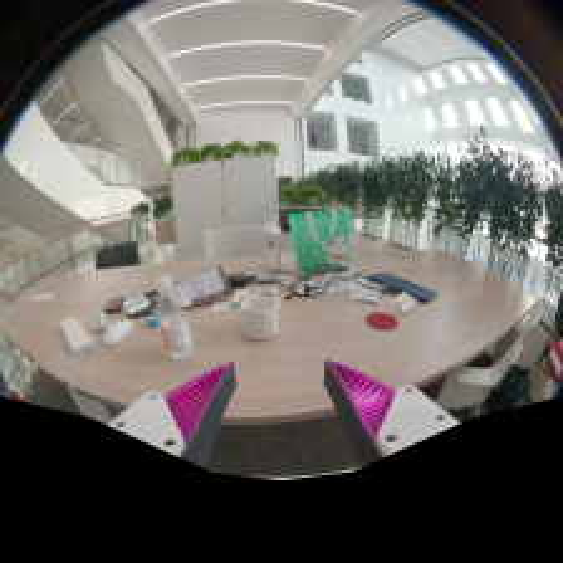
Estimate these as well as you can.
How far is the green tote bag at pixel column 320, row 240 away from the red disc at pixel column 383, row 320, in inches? approx. 17.2in
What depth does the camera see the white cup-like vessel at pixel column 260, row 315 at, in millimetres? approx. 454mm
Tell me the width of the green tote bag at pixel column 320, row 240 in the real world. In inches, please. approx. 9.2in
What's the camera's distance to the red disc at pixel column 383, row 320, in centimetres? approx. 53.1cm
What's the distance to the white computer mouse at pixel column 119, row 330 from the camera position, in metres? approx. 0.443m
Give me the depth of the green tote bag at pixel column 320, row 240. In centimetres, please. approx. 85.7cm
